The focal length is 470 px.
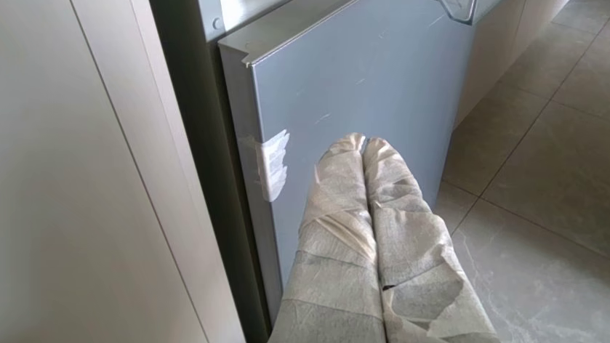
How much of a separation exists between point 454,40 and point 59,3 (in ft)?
2.169

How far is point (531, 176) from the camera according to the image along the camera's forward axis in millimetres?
1410

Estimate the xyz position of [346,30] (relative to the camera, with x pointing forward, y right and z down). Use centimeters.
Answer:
(52.9, 4.5, -15.7)

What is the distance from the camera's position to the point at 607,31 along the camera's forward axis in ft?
6.567

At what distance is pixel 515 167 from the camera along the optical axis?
4.732 ft

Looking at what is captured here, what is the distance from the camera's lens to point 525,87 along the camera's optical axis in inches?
68.16

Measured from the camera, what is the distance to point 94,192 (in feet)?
1.454

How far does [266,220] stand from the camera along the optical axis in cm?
59.3

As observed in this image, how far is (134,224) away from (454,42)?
622mm

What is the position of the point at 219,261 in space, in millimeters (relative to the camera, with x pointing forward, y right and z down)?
(689, -123, 130)

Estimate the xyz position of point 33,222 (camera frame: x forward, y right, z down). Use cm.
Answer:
(40.4, -22.7, 4.3)

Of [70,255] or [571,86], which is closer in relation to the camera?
[70,255]

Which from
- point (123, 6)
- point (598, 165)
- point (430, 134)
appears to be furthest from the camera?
point (598, 165)

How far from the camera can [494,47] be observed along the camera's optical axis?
54.83 inches

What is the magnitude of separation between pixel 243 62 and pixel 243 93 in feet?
0.115

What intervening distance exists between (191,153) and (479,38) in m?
0.954

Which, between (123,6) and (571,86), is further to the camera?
(571,86)

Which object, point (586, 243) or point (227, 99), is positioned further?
point (586, 243)

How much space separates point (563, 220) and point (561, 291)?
0.775 feet

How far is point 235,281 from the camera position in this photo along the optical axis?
751 millimetres

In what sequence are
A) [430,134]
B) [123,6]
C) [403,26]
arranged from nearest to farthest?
[123,6], [403,26], [430,134]

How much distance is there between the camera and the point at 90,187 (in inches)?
17.17

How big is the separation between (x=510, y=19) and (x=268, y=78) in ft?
3.914
